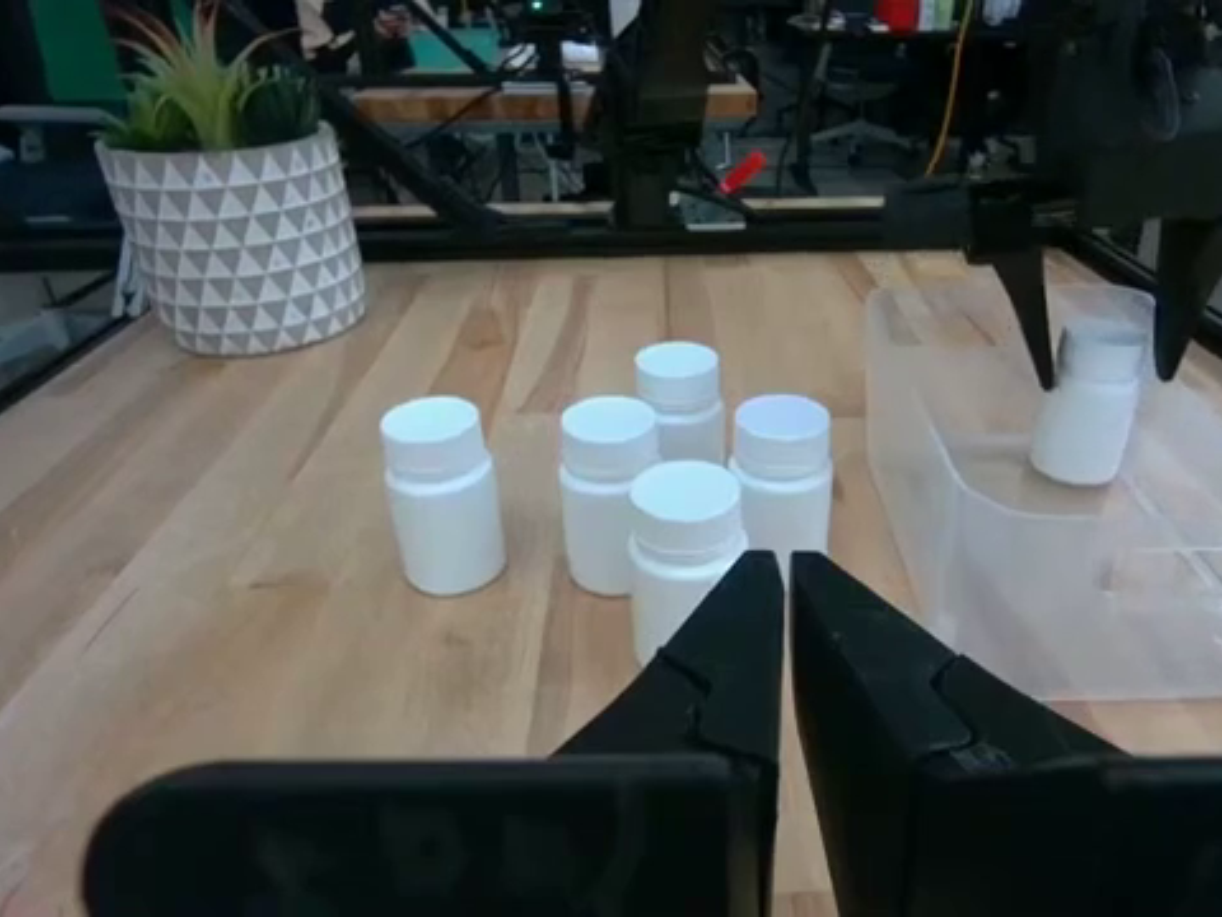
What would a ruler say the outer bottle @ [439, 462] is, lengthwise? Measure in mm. 77 mm
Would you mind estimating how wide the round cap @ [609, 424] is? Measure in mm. 34 mm
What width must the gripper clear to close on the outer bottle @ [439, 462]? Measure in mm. 38 mm
